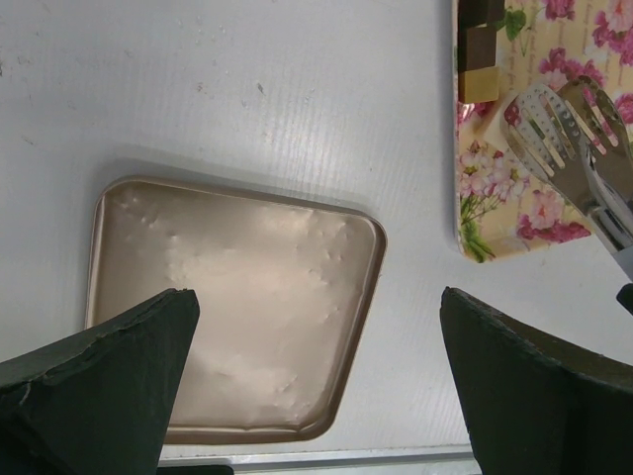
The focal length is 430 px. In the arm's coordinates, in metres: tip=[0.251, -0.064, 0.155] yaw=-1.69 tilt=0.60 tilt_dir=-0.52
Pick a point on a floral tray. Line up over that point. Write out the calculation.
Floral tray: pixel (626, 42)
Spot straight below the gripper: (262, 204)
Error right in the image ≈ 0.270 m
Error up in the image ≈ 0.104 m
Image right, in the arm's axes = (cos(yaw), sin(yaw)) = (cos(-1.69), sin(-1.69)) = (-0.119, -0.993)
Image up, in the arm's axes = (-sin(yaw), cos(yaw)) = (0.993, -0.119)
Move = error right × image right + error up × image up = 0.270 × (-0.119, -0.993) + 0.104 × (0.993, -0.119) = (0.071, -0.280) m
Target = tip + move = (0.251, -0.064) + (0.071, -0.280) = (0.322, -0.344) m
Length of the move = √(0.071² + (-0.280)²) = 0.289 m
Already lined up (within 0.02 m)? 0.289 ≥ 0.02, so no
